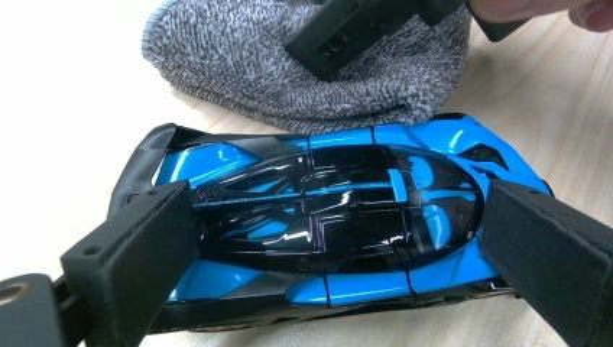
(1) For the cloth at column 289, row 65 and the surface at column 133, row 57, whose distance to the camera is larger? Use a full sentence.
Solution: Between the cloth at column 289, row 65 and the surface at column 133, row 57, the more distant from the lens is the surface at column 133, row 57.
